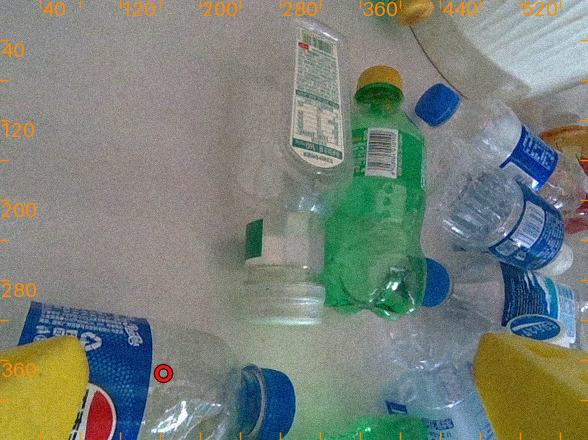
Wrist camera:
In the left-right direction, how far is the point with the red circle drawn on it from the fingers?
Left by 1.6 inches

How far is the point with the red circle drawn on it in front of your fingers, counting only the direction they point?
1.2 inches

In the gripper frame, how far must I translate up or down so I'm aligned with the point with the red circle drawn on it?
Down by 1.7 inches

